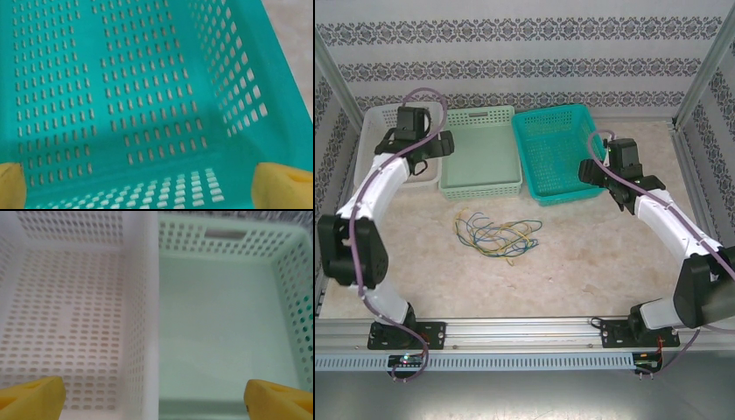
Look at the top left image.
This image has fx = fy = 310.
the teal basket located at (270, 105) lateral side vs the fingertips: Right
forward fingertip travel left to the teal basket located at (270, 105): 64 millimetres
